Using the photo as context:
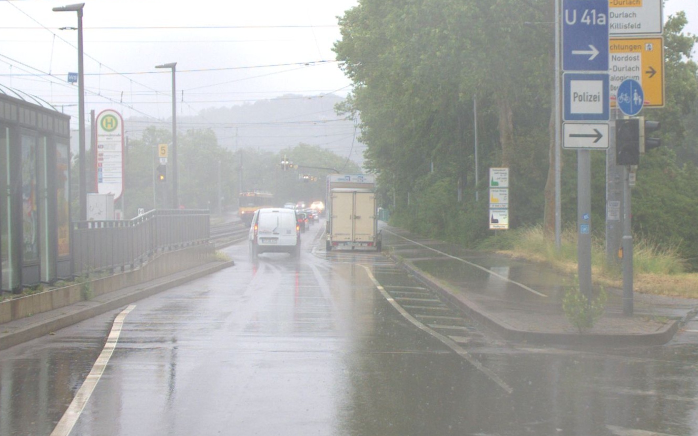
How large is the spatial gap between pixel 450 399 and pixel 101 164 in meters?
10.7

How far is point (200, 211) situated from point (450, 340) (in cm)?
2458

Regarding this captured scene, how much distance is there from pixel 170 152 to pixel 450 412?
115ft

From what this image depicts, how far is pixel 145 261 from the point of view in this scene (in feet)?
116

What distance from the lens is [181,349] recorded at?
186 ft

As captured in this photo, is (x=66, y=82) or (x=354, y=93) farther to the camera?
(x=66, y=82)

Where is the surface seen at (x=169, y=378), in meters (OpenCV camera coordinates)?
(-5.62, 5.01, 56.54)

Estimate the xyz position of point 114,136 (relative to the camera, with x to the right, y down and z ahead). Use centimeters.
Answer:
(-457, -157, 3515)

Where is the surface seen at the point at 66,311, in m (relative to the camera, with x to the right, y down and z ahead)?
(-3.94, 1.30, 25.10)

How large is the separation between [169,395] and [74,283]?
29.9 metres

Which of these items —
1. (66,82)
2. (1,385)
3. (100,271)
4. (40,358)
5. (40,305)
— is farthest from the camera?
(66,82)

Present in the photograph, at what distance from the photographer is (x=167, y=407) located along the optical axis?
5649cm

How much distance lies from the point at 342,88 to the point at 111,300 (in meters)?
7.72

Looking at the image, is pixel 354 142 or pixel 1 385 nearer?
pixel 1 385

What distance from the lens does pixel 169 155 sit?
56.4 metres

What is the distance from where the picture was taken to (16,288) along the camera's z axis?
22884 mm

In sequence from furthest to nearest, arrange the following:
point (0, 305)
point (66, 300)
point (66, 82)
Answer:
point (66, 82) > point (66, 300) > point (0, 305)

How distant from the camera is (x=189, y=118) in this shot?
151 ft

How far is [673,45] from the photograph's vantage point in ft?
135

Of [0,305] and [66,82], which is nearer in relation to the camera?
[0,305]

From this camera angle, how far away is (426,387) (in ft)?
72.7

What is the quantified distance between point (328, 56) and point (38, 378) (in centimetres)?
734

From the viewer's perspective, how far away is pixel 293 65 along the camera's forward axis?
2227 centimetres
